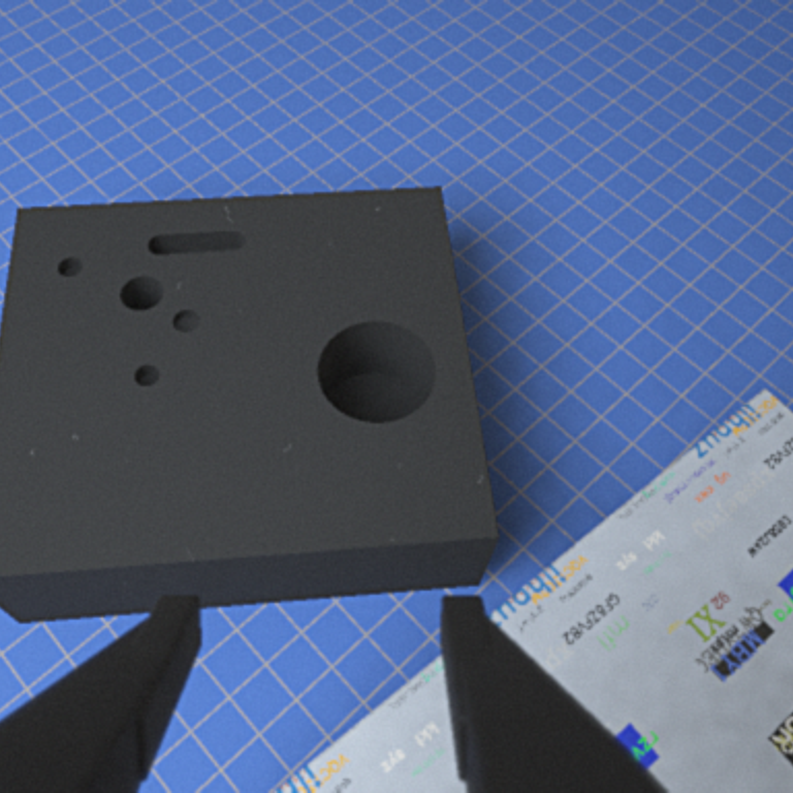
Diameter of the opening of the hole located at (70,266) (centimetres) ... 1.0
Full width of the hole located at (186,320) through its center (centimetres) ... 1.1
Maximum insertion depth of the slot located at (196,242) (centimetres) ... 1.2
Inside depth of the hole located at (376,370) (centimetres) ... 4.1
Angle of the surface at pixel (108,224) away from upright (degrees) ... 90
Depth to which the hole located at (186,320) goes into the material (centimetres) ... 0.5
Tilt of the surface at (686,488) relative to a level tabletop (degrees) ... 0
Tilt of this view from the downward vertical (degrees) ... 29
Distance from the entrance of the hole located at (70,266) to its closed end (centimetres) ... 0.7
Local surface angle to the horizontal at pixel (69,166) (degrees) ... 0
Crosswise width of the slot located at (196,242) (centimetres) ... 1.1
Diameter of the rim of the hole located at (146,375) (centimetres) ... 1.0
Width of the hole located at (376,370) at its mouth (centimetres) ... 4.7
